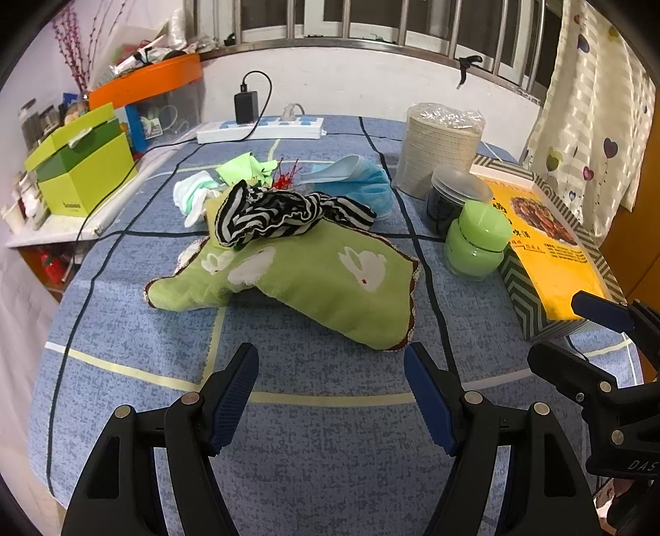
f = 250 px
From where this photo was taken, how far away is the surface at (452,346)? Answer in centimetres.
Approximately 17.1 cm
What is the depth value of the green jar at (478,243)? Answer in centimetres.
Approximately 18.3 cm
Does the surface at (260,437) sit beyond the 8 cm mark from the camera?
Yes
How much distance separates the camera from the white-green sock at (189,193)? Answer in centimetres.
Approximately 24.0 cm
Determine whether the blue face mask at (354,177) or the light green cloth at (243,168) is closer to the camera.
The blue face mask
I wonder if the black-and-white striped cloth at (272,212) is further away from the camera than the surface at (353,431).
Yes
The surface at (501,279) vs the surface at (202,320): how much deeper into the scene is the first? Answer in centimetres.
Approximately 4.0 cm
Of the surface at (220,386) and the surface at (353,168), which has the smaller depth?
The surface at (220,386)
